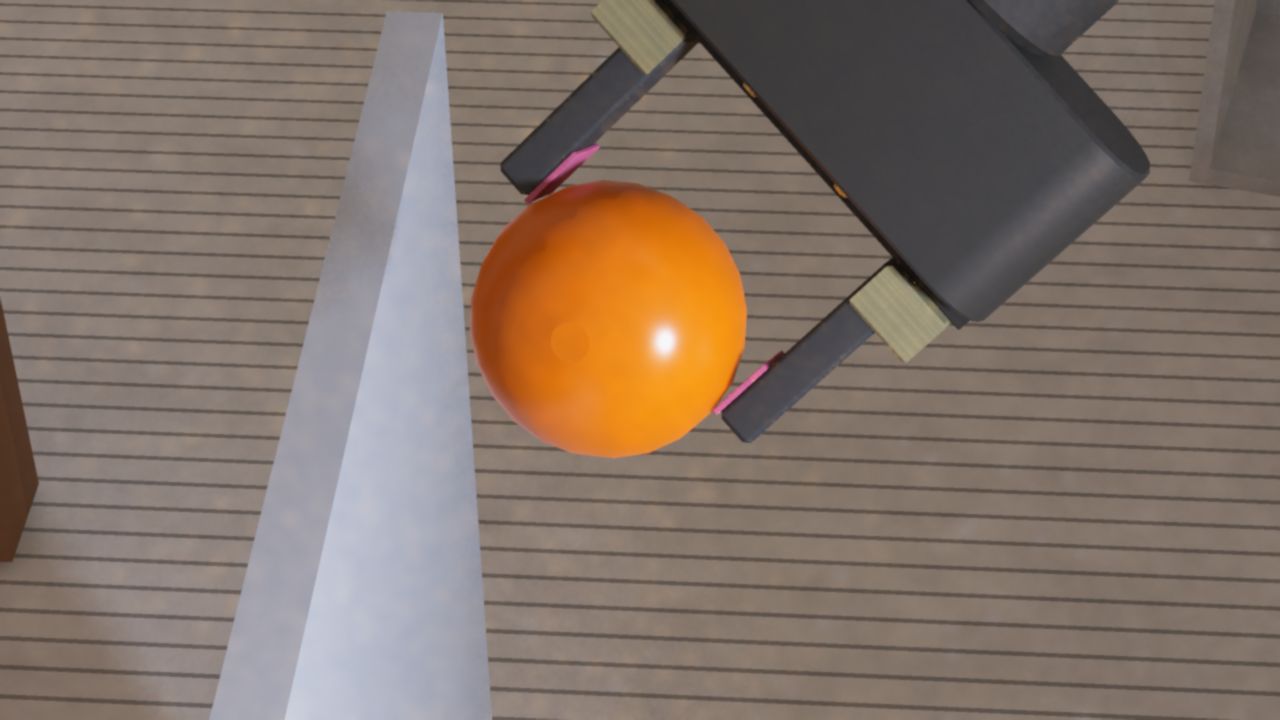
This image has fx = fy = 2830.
In camera coordinates, the point at (123,243) has a depth of 2.22m.
Comparing how far the point at (1139,214) and the point at (546,270) are from the camera, the nearer is the point at (546,270).
Comparing how far the point at (713,63) and the point at (846,86) are from the camera, the farther is the point at (713,63).
Along the camera's viewing axis, the point at (167,203) is 2.26m out.
In this image, the depth of the point at (941,328) is roughly 0.71m.
